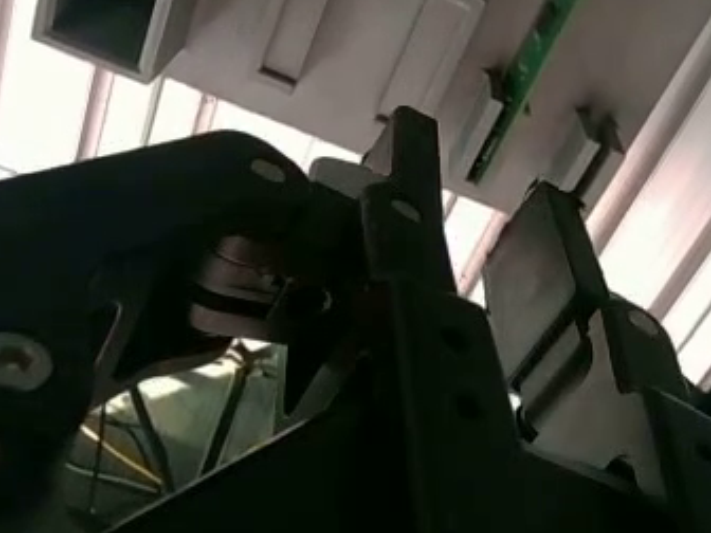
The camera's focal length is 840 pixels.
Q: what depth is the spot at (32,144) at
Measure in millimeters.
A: 334 mm, roughly.
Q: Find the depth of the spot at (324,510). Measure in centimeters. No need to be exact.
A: Looks like 8 cm.
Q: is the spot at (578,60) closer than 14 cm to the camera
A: No
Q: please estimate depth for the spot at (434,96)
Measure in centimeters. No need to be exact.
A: Depth: 28 cm.
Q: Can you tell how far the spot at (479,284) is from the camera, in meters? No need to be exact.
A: Roughly 0.35 m.
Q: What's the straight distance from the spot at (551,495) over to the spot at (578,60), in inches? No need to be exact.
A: Just about 9 in.
